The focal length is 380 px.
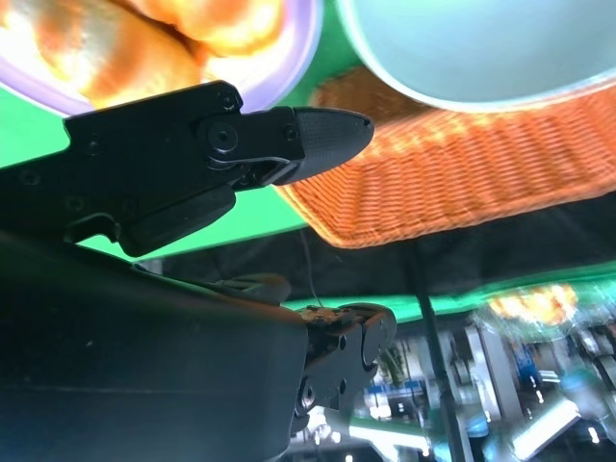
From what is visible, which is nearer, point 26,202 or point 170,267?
point 26,202

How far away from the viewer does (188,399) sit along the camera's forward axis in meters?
0.060

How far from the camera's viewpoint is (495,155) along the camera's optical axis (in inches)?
14.57

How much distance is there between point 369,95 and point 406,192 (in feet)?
0.476

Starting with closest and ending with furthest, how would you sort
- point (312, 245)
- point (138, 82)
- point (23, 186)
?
point (23, 186) → point (138, 82) → point (312, 245)

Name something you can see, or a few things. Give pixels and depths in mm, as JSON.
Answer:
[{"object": "bread", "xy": [165, 29], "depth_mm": 217}, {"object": "plate", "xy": [300, 49], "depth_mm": 248}]

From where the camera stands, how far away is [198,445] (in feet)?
0.205

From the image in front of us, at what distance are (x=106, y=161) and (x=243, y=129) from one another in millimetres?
30

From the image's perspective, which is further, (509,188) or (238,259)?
(238,259)

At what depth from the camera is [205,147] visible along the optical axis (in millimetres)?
81

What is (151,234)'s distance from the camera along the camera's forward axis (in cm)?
7.6

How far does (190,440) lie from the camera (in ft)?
0.200

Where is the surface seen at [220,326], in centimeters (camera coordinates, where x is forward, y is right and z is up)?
(6.5, -1.6, -1.7)

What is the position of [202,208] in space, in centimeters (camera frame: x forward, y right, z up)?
(8.2, -2.4, 0.5)

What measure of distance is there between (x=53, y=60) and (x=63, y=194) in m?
0.177

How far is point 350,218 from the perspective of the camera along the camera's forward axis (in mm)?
400

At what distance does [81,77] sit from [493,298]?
3.014ft

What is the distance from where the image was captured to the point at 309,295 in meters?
0.823
